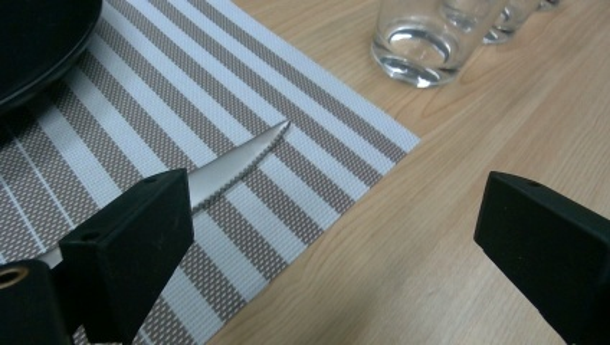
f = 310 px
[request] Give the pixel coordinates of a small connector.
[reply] No small connector in view.
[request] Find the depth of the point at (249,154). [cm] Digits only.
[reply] 16.1
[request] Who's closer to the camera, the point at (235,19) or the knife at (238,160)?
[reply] knife at (238,160)
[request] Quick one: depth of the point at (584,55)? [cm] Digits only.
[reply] 24.8
